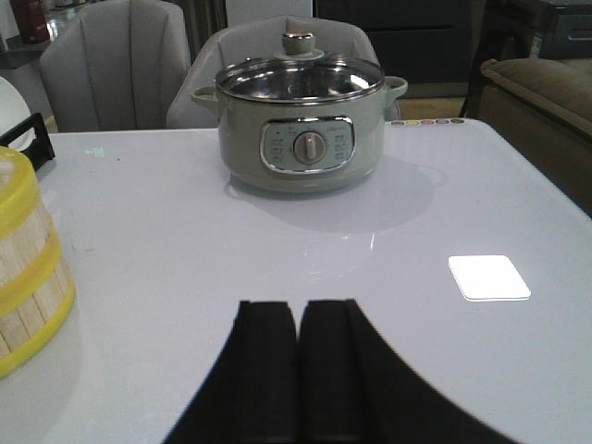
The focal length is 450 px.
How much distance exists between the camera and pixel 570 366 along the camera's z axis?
372 mm

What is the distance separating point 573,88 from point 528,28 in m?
0.60

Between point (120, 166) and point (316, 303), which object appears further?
point (120, 166)

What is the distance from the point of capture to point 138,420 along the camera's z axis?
1.141ft

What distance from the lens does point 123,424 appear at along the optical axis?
0.35 meters

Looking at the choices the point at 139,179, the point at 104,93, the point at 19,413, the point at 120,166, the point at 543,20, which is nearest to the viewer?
the point at 19,413

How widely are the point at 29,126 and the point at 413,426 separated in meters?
0.79

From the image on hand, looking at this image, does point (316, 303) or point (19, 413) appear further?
point (19, 413)

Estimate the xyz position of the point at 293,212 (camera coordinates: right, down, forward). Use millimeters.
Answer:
(1, 1, 605)

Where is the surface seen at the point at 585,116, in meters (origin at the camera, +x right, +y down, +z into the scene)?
(0.726, -0.237, 1.142)

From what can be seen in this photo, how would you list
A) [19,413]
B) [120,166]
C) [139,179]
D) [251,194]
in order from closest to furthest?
1. [19,413]
2. [251,194]
3. [139,179]
4. [120,166]

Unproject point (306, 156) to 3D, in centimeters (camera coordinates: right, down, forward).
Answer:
(1.7, -6.8, 57.0)

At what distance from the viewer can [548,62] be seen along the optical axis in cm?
143.4

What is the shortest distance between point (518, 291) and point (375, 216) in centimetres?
19.2

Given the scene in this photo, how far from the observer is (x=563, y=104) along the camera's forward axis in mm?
1228

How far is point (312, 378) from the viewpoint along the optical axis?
90 mm

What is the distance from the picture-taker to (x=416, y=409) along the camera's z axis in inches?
2.94

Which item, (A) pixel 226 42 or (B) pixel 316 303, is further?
(A) pixel 226 42

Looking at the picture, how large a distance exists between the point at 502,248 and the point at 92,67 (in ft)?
4.55

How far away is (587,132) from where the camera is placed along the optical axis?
1.11m

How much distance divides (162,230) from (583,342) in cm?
46.0

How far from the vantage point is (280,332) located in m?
0.10

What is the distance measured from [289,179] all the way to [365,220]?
0.11 meters
